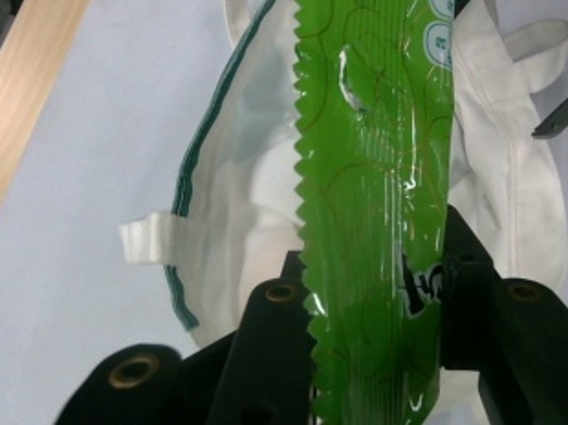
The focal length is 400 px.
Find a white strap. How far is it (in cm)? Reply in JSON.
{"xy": [149, 235], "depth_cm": 18.6}
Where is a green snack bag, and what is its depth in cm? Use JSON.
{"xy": [372, 87], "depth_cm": 7.1}
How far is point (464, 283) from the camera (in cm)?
7.9
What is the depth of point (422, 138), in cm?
7.8
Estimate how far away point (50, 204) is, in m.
0.317
